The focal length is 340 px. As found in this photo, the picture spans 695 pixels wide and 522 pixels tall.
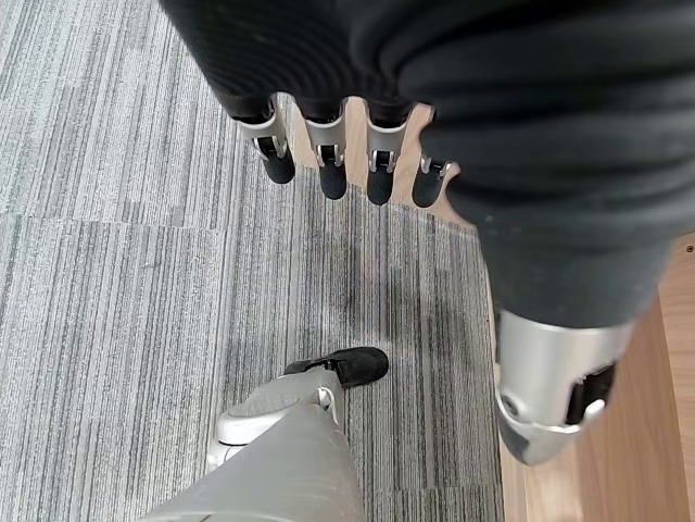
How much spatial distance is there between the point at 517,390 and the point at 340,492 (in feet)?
0.386

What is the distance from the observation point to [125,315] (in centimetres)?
55.4

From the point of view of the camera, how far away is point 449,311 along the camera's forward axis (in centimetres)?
65.8

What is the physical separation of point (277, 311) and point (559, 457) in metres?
0.539

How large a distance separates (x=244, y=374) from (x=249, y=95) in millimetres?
544

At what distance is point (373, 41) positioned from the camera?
2.26 inches

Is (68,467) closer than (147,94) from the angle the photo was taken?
Yes

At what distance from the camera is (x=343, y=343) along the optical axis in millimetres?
609

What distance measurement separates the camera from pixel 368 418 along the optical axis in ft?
1.935

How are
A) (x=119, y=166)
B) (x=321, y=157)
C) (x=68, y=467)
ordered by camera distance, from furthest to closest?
(x=119, y=166), (x=68, y=467), (x=321, y=157)

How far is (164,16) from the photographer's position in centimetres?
68.0

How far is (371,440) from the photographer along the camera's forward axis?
58.3 centimetres

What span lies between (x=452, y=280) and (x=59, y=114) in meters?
0.778

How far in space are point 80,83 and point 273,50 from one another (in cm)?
79.8

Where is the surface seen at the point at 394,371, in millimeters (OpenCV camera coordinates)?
(72, 166, 615)

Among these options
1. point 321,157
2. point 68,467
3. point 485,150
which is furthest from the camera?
point 68,467

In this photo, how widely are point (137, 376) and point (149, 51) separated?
0.609m

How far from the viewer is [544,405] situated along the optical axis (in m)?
0.075

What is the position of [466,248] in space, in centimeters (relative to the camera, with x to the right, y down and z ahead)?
(22.7, -6.4, 69.1)

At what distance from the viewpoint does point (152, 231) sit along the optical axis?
59.1 centimetres

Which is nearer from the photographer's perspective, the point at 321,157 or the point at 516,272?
the point at 516,272

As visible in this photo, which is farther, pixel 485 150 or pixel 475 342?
pixel 475 342

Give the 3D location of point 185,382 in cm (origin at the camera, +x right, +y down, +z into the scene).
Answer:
(-27.4, 16.5, 55.1)
